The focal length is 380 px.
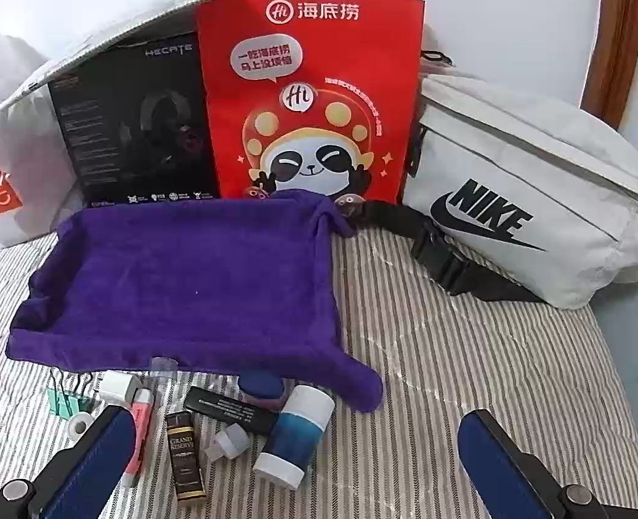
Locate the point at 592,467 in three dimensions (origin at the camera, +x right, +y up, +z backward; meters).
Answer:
(0.260, -0.181, -0.243)

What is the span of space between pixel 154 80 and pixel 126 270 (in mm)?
225

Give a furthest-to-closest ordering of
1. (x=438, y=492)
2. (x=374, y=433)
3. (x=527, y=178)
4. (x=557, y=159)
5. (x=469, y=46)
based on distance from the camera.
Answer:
(x=469, y=46)
(x=527, y=178)
(x=557, y=159)
(x=374, y=433)
(x=438, y=492)

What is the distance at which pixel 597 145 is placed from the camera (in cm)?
28.4

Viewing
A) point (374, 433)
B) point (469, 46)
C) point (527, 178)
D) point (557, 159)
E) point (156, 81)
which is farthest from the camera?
point (469, 46)

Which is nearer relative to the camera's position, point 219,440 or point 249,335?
point 219,440

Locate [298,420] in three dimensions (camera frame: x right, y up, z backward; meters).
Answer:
(-0.014, -0.116, -0.256)

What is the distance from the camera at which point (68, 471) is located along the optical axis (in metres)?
0.061

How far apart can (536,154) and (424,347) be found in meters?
0.229

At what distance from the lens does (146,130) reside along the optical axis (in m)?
0.416

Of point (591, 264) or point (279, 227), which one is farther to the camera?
point (279, 227)

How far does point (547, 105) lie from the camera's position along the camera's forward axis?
1.041ft

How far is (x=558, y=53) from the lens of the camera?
416mm

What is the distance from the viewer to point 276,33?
13.28 inches

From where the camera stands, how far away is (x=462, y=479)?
9.79 inches

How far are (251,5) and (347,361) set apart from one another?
0.349 meters

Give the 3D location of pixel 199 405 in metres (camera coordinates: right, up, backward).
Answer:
(-0.098, -0.119, -0.284)

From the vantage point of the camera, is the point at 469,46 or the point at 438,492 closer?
the point at 438,492

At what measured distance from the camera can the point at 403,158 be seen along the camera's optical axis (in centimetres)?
43.7

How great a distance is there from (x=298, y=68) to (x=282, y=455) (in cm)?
36.2

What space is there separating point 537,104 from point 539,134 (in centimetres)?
3.6

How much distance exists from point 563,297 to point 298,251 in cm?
31.2

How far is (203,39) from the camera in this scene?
333mm
